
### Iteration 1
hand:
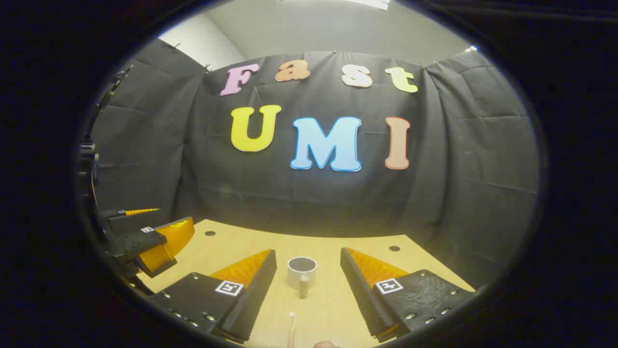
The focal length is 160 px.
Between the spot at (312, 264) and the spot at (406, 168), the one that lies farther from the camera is the spot at (406, 168).

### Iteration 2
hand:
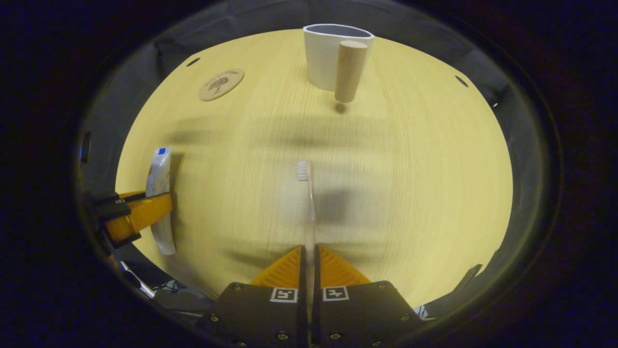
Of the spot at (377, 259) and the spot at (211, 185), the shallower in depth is the spot at (377, 259).
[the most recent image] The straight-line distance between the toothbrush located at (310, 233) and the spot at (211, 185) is 13.0 cm.

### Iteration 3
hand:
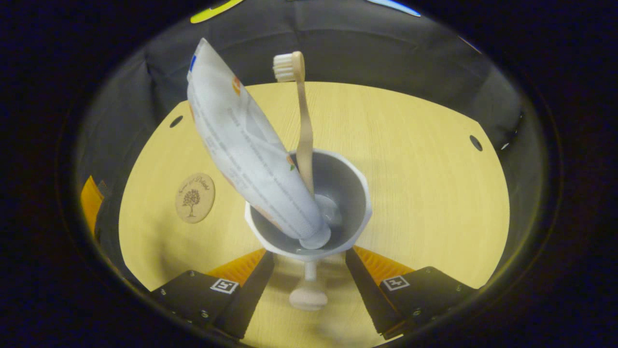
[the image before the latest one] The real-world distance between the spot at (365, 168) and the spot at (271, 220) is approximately 11.4 cm.
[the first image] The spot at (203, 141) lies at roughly 78.5 cm from the camera.
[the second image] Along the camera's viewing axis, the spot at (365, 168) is 15.5 cm out.
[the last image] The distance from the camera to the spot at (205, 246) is 16.5 cm.
